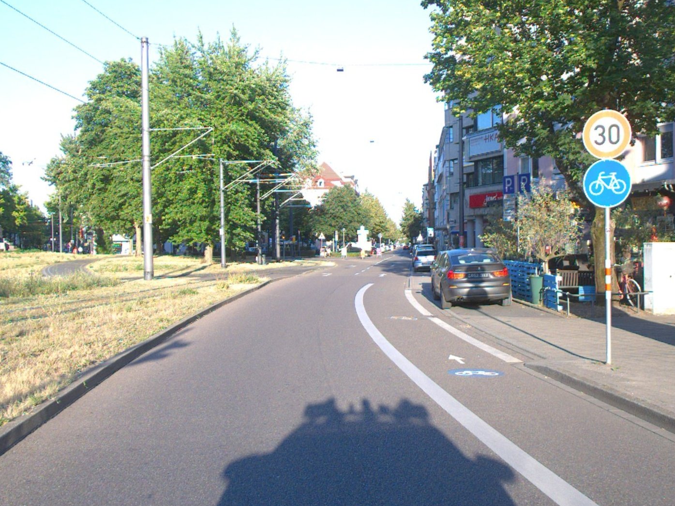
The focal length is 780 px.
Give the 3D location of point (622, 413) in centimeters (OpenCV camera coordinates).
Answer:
(276, 148, 754)

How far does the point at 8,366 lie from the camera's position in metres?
9.39

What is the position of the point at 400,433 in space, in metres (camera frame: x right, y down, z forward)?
(0.54, 1.47, 6.70)

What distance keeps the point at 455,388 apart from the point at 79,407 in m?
4.01

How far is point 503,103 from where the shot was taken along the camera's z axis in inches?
776

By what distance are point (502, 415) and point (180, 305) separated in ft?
43.5

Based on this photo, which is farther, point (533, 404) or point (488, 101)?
point (488, 101)

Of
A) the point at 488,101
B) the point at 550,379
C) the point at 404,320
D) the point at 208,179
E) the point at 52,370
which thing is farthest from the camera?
the point at 208,179

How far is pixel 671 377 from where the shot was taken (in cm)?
898

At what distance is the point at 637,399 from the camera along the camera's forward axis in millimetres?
7776

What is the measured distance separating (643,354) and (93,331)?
8756 mm

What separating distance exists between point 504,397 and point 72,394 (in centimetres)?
449

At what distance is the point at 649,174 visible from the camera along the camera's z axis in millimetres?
33088

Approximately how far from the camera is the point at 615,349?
11803 mm

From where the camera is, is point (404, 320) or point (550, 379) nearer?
point (550, 379)

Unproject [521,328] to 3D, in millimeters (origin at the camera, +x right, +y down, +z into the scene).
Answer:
(3639, 1416, 15411)

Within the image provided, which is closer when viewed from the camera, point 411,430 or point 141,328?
point 411,430

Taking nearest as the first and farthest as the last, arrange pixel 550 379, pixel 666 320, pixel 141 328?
1. pixel 550 379
2. pixel 141 328
3. pixel 666 320

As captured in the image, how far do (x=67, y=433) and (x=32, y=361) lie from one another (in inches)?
157

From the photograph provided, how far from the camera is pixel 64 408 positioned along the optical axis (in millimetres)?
7450

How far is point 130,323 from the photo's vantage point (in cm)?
1500

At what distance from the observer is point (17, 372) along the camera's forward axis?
8.65 m

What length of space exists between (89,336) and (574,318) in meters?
9.98
